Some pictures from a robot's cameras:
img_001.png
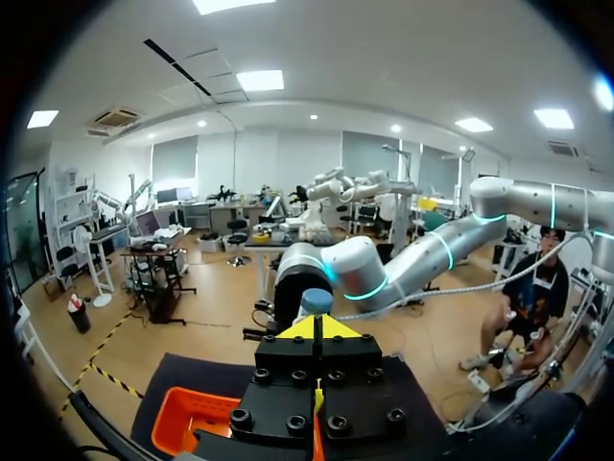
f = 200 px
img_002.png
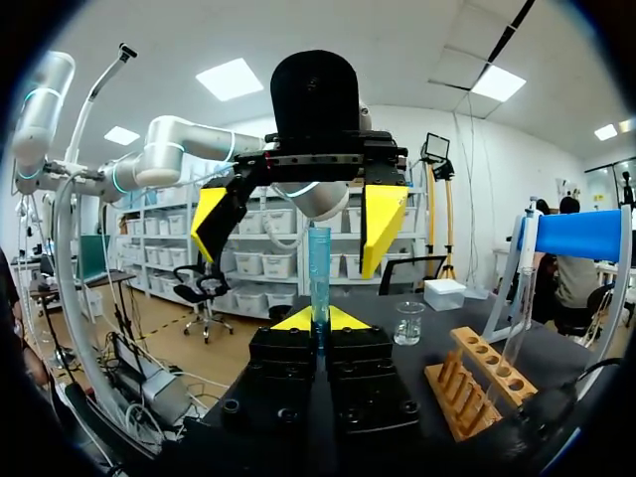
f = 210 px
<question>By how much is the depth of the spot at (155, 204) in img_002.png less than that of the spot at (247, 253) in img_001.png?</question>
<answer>3.5ft.</answer>
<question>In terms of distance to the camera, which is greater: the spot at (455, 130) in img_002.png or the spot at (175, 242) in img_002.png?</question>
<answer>The spot at (175, 242) in img_002.png.</answer>
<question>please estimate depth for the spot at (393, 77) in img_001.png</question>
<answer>Roughly 5.9ft.</answer>
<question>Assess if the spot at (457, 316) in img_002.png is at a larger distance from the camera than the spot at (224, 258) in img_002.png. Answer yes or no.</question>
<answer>No.</answer>
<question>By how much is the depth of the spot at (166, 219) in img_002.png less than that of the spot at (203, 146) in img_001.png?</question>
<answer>6.7ft.</answer>
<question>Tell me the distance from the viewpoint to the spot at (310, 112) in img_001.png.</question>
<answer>Roughly 10.9ft.</answer>
